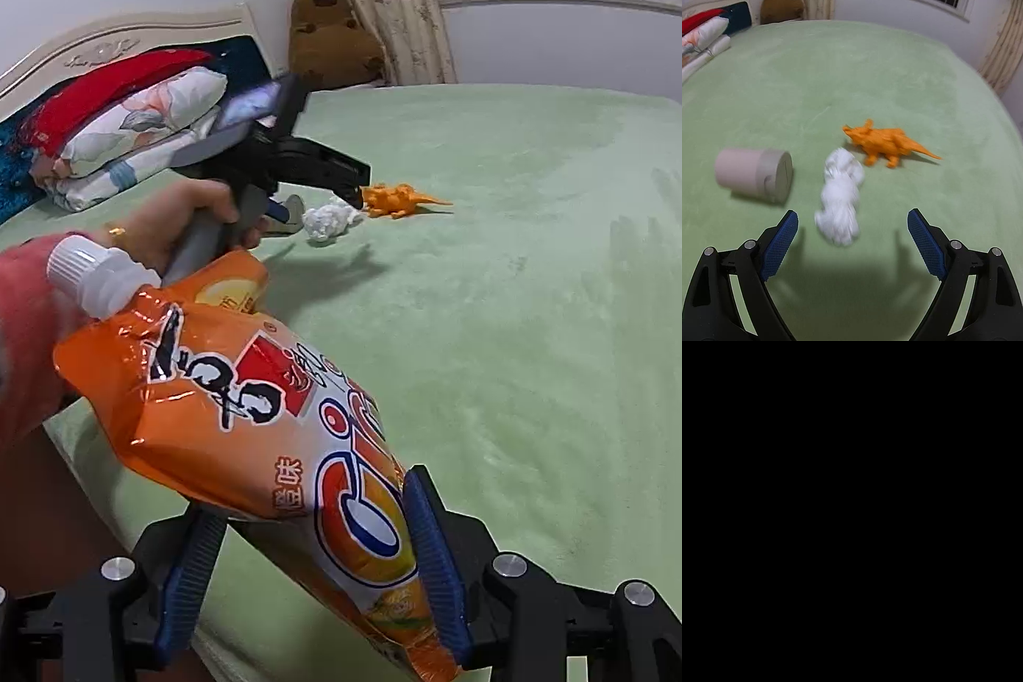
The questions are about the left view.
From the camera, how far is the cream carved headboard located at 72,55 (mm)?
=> 1389 millimetres.
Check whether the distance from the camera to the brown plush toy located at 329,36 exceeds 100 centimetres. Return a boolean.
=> True
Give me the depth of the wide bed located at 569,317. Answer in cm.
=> Close to 29 centimetres.
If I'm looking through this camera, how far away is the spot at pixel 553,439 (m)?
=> Its depth is about 0.22 metres.
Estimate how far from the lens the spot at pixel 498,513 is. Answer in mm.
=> Roughly 195 millimetres.
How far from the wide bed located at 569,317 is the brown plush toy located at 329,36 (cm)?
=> It comes to 245 centimetres.
